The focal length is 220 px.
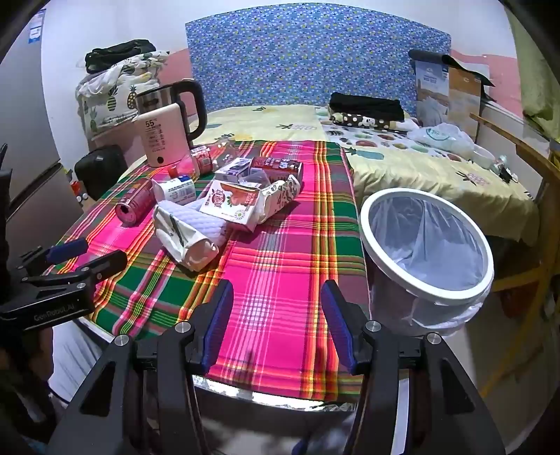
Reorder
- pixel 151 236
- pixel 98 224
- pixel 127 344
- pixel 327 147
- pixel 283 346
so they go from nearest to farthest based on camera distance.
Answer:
pixel 127 344, pixel 283 346, pixel 151 236, pixel 98 224, pixel 327 147

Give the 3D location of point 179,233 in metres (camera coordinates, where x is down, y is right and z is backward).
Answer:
(0.001, -0.108, -0.230)

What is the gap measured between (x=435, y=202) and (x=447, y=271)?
13.3cm

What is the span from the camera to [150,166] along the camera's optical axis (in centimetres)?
52.6

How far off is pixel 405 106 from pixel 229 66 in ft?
4.232

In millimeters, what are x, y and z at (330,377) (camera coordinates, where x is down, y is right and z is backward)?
(120, 48, -146)

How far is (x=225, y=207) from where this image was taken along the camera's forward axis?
269 mm

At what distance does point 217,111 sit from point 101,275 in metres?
1.536

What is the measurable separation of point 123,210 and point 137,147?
95.8 centimetres

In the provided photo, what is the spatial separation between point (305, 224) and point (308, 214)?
0.022 m

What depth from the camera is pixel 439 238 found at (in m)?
0.336

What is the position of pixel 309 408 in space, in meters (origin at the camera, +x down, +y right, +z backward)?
(0.141, 0.028, -0.129)

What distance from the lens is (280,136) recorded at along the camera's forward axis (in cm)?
85.4

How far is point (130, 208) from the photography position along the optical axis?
300 mm

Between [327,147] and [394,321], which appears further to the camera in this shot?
[327,147]

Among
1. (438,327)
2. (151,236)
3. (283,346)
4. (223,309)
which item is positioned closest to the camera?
(223,309)

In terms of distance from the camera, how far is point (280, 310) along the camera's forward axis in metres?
0.200

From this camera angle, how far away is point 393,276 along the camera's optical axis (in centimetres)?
21.8

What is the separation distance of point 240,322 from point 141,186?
0.302 meters

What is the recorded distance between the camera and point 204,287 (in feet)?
0.736

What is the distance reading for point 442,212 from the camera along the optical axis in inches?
12.61

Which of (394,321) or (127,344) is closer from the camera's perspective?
(127,344)
